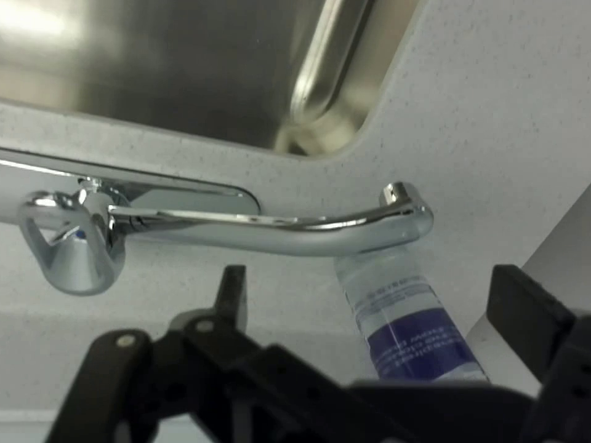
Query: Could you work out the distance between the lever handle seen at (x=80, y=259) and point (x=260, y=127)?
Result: About 27.0 cm.
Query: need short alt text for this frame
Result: Black gripper near a kitchen sink, its tap and a labelled clear bottle.
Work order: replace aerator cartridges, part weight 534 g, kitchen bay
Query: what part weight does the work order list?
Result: The work order lists a part weight of 534 g.
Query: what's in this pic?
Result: A wrist or gripper camera looks down at a chrome faucet beside a metal sink, with a clear bottle with a purple label on the pale speckled counter and black gripper parts along the bottom edge.
